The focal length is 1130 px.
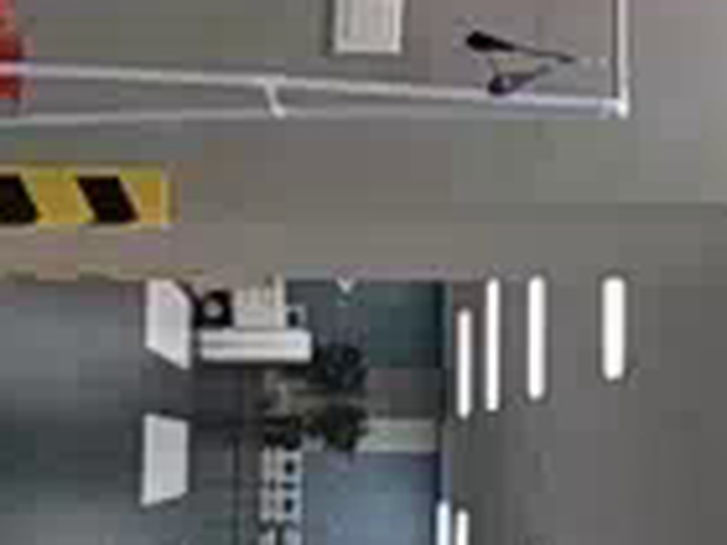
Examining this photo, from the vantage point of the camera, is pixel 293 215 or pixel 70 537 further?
pixel 70 537

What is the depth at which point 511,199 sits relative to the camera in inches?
81.82

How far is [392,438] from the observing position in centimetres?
1218.1

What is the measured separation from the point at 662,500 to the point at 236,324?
461.9 centimetres

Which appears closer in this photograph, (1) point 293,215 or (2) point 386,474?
(1) point 293,215

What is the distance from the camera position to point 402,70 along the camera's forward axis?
212.1 cm

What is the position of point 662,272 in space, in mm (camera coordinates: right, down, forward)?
(684, 8, 2740)

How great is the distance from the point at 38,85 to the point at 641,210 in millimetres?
1109

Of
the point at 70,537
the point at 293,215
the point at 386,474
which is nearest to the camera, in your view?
the point at 293,215

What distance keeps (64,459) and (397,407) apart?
7752mm

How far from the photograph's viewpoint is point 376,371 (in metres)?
12.31

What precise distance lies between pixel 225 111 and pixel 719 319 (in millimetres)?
3398

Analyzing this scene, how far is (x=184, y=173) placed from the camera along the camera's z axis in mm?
2083

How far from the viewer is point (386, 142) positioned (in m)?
2.08

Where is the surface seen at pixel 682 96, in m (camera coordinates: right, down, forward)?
(0.553, -0.305, 2.107)

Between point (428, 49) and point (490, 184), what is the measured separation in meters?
0.28

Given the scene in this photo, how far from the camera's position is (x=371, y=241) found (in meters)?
2.33

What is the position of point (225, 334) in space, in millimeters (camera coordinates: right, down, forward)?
(-1170, 529, 9349)

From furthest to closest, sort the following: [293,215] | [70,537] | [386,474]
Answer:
[386,474] > [70,537] > [293,215]

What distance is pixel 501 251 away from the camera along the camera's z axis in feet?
8.16

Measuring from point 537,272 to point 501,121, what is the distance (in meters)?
0.70

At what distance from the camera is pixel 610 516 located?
6.56 m

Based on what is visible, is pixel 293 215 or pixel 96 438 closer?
pixel 293 215
